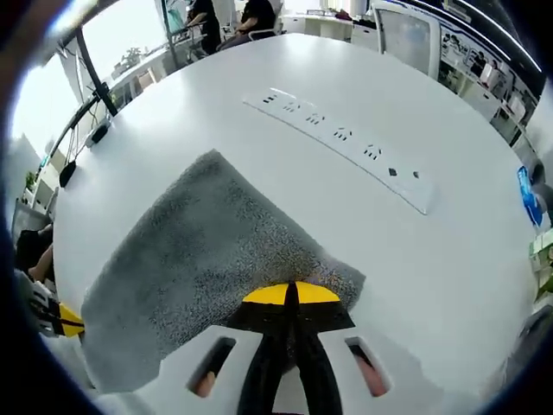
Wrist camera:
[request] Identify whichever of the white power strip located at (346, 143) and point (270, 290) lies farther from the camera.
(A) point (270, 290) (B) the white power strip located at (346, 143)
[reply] (B) the white power strip located at (346, 143)
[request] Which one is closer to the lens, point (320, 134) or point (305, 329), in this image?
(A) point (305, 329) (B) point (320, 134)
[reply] (A) point (305, 329)
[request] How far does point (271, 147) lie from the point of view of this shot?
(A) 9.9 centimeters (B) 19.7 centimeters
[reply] (B) 19.7 centimeters
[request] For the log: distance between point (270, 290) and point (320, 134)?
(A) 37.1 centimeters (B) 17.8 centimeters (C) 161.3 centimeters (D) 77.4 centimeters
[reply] (B) 17.8 centimeters
